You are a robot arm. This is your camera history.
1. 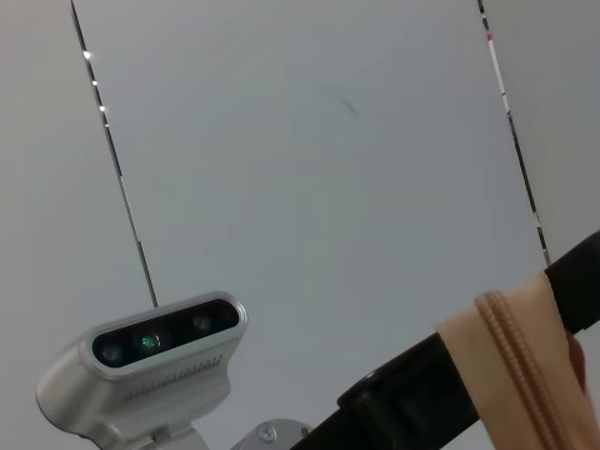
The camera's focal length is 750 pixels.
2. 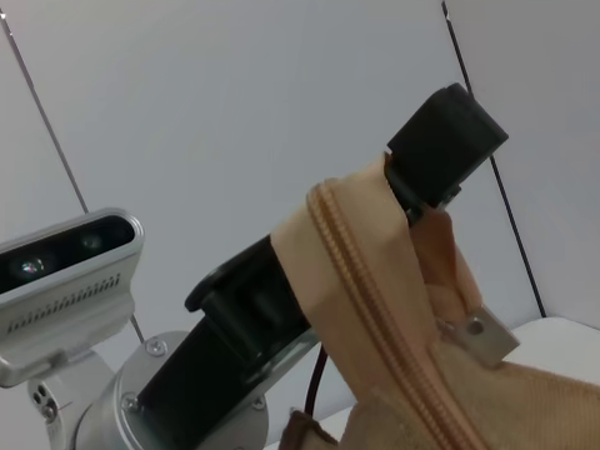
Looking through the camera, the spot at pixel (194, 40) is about 715 millimetres away.
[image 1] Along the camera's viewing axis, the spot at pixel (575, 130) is 730 millimetres out.
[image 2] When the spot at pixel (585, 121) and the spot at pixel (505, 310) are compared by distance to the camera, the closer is the spot at pixel (585, 121).
